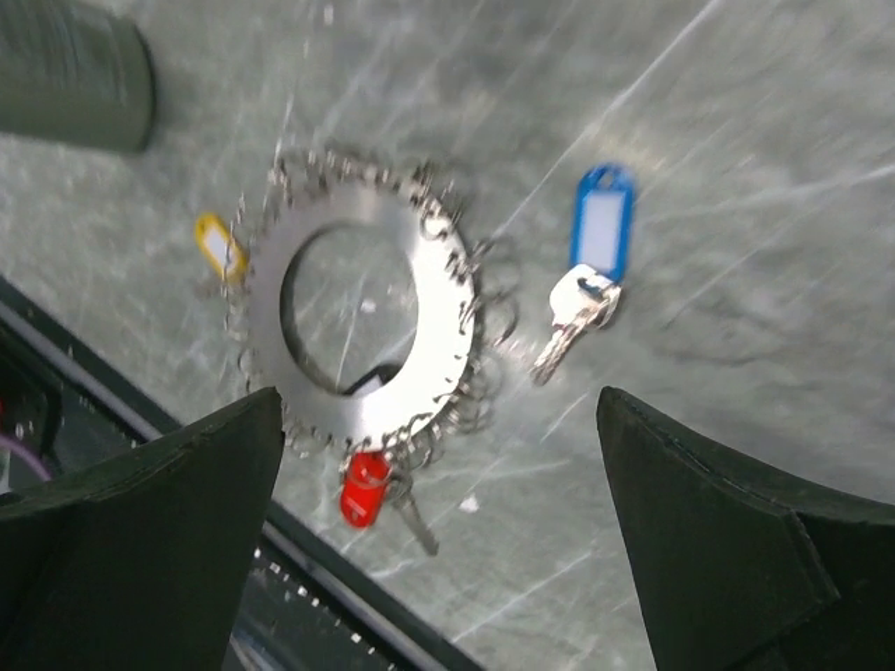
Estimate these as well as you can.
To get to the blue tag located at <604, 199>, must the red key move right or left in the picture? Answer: right
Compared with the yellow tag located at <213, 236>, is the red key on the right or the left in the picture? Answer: right
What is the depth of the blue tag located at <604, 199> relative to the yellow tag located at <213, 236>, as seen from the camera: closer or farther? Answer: closer
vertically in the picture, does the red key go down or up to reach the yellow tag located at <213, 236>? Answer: up
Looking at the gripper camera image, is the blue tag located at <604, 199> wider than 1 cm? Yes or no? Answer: yes
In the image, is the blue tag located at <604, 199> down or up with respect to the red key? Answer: up
